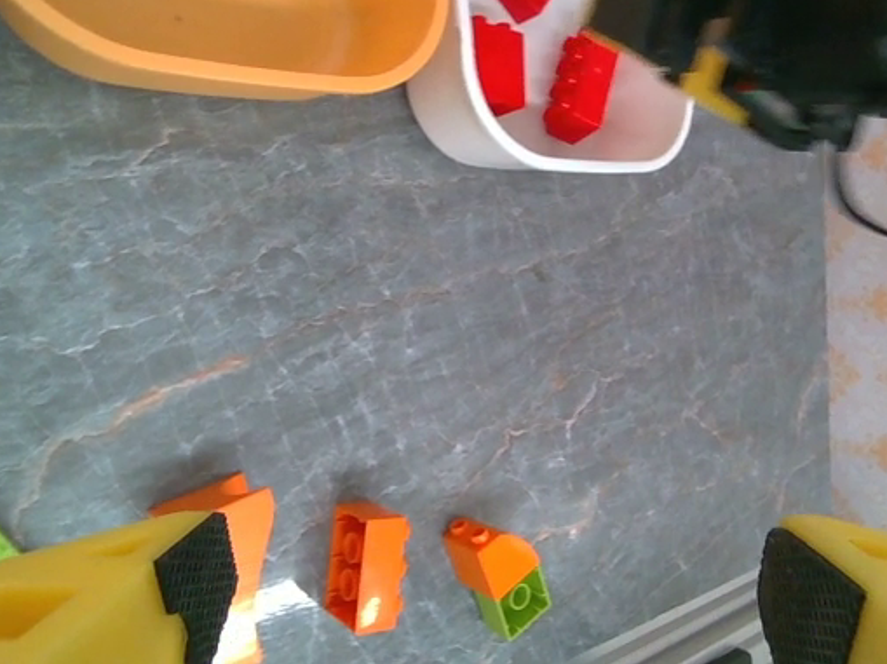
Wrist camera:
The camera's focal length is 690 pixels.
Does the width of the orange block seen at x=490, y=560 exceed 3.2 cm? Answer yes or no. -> Yes
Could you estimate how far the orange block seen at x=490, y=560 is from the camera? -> It's about 33.1 cm away.
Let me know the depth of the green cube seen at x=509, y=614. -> It's about 36.1 cm away.
